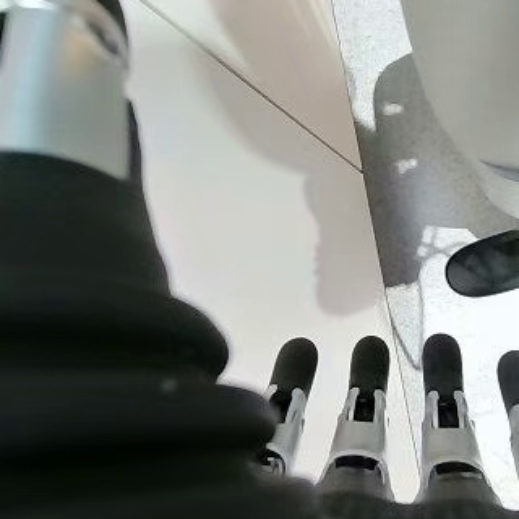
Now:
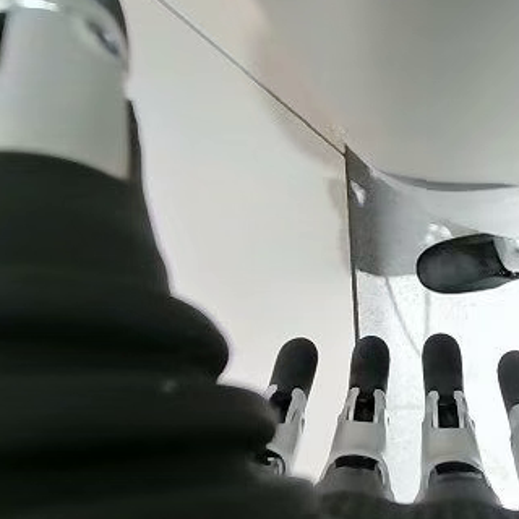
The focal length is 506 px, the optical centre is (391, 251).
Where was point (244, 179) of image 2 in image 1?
[282, 205]
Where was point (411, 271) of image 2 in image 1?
[439, 276]
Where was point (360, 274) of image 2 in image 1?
[389, 286]
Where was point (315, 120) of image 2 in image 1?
[332, 138]
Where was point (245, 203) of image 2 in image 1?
[286, 229]
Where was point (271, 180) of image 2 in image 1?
[304, 203]
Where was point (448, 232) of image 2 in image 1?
[472, 233]
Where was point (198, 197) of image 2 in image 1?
[247, 229]
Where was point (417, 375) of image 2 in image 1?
hidden
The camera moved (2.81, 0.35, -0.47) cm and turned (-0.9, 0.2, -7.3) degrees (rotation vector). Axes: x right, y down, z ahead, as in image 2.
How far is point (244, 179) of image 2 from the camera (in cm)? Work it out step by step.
Match in image 1: (282, 205)
Lens distortion: small
Without the rotation = (282, 205) rotated by (0.9, -0.2, 7.3) degrees = (287, 183)
Shift in x = 287 - 244 = 43 px
Pixels from centre = 287 - 391 = -104 px
Depth = (focal length · move right - pixels from centre · move ahead) / shift = (506 · 2.81 - (-104) · (-0.47)) / 43 = (1421.86 - 48.88) / 43 = 1372.98 / 43 = 31.9 cm
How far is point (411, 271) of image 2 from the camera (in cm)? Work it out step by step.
Match in image 1: (439, 276)
Lens distortion: small
Without the rotation = (439, 276) rotated by (0.9, -0.2, 7.3) degrees = (434, 274)
Shift in x = 434 - 411 = 23 px
Pixels from centre = 434 - 391 = 43 px
Depth = (focal length · move right - pixels from centre · move ahead) / shift = (506 · 2.81 - 43 · (-0.47)) / 23 = (1421.86 - (-20.21)) / 23 = 1442.07 / 23 = 62.7 cm
